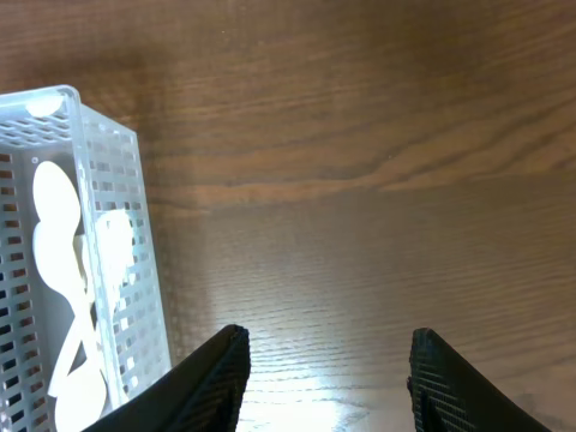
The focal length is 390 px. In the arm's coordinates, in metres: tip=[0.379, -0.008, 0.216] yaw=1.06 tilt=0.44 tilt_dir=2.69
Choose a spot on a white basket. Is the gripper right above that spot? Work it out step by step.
White basket: at (17, 130)
Going straight down, the gripper lands at: (335, 259)
Offset right in the image ≈ -0.232 m
Offset up in the image ≈ 0.096 m
Image right, in the arm's axes = (cos(yaw), sin(yaw)) = (cos(1.06), sin(1.06)) = (0.489, 0.872)
Image up, in the arm's axes = (-sin(yaw), cos(yaw)) = (-0.872, 0.489)
Move = offset right × image right + offset up × image up = -0.232 × (0.489, 0.872) + 0.096 × (-0.872, 0.489) = (-0.197, -0.155) m
New position = tip + move = (0.379, -0.008) + (-0.197, -0.155) = (0.182, -0.163) m
Distance to move = √((-0.197)² + (-0.155)²) = 0.251 m
Lined up (within 0.02 m)? 0.251 ≥ 0.02, so no
